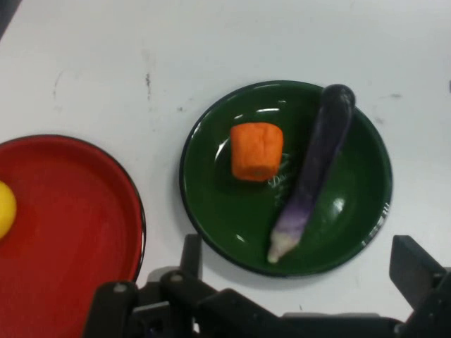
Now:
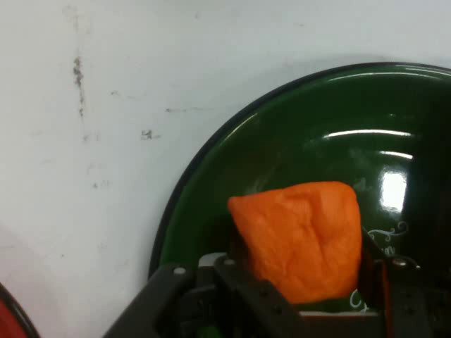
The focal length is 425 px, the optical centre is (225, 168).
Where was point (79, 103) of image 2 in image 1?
[147, 93]
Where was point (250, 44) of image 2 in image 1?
[231, 72]
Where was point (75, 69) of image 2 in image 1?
[146, 78]
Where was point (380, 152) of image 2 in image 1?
[285, 120]
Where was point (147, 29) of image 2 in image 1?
[182, 62]
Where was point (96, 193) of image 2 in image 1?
[154, 134]
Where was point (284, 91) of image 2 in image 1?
[243, 89]
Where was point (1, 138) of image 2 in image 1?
[109, 107]
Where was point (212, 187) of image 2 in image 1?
[209, 128]
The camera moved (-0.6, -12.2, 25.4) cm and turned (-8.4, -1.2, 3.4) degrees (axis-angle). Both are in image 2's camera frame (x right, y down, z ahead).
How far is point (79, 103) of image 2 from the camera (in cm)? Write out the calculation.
Same point in image 1: (147, 93)
Lens distortion: small
Without the rotation = (147, 93) rotated by (8.4, 1.2, -3.4) degrees = (147, 32)
Disparity in y = 32 - 103 = -71 px
Pixels from centre = 32 - 168 = -136 px
Depth = (focal length × move down - pixels from centre × move ahead) / disparity = (425 × (-12.2) - (-136) × 25.4) / (-71) = (-5185 - (-3454.4)) / (-71) = -1730.6 / (-71) = 24.4 cm
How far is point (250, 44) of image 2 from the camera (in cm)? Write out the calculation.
Same point in image 1: (231, 72)
Lens distortion: small
Without the rotation = (231, 72) rotated by (8.4, 1.2, -3.4) degrees = (233, 3)
Disparity in y = 3 - 44 = -41 px
Pixels from centre = 3 - 168 = -165 px
Depth = (focal length × move down - pixels from centre × move ahead) / disparity = (425 × (-12.2) - (-165) × 25.4) / (-41) = (-5185 - (-4191)) / (-41) = -994 / (-41) = 24.2 cm
